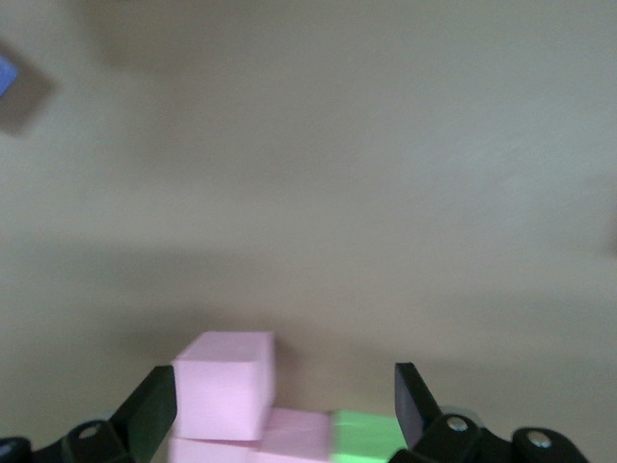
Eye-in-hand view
From this vantage point, how far off is the point at [335, 395]? Report lengths in centimeters.
around 32.8 centimeters
What's the camera's distance to the pink block seen at [223, 380]? Report lengths in centimeters.
around 26.8 centimeters
Estimate the camera's range to the green block seen at [366, 436]. Report lengths in centimeters.
around 29.7 centimeters
How far is the pink block seen at [223, 380] to the green block seen at [366, 436]? Report lengths in centimeters.
around 12.5 centimeters
What's the camera's distance to the point at [346, 71]? Report lengths in centimeters.
around 30.9 centimeters
